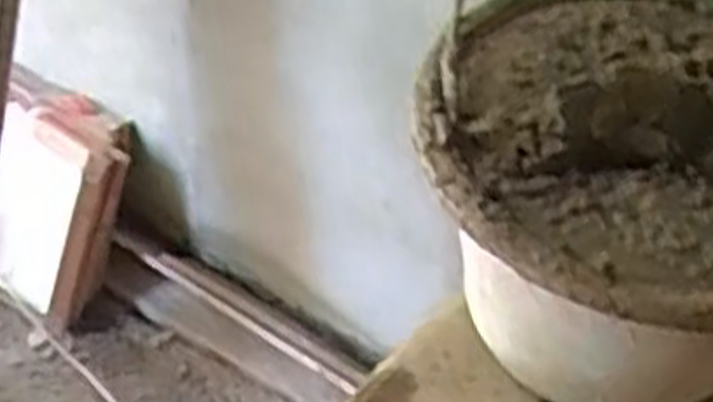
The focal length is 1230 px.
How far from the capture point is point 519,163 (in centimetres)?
60.0

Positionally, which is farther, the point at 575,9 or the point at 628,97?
the point at 575,9

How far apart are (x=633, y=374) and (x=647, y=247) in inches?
3.67

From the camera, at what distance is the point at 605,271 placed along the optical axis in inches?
21.67

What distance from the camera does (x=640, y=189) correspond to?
59.6cm

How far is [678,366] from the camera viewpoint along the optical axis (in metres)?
0.649

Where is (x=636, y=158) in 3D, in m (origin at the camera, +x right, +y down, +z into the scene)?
(0.140, -0.021, 0.606)

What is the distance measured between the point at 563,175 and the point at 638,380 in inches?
4.87

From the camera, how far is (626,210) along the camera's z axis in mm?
589

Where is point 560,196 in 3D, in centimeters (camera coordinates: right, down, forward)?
(10.0, -0.2, 59.7)

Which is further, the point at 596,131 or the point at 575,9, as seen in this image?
the point at 575,9

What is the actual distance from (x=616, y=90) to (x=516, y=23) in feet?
0.383

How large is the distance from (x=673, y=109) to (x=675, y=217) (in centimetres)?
5.6

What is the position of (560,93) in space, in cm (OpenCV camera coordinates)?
(10.0, -5.3, 59.7)

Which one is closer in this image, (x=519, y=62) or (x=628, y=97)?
(x=628, y=97)

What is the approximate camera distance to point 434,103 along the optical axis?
0.625m

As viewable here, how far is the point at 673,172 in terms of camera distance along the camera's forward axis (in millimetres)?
604

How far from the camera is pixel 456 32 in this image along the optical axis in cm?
67.3

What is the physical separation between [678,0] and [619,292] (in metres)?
0.256

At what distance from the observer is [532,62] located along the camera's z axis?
67.8 cm
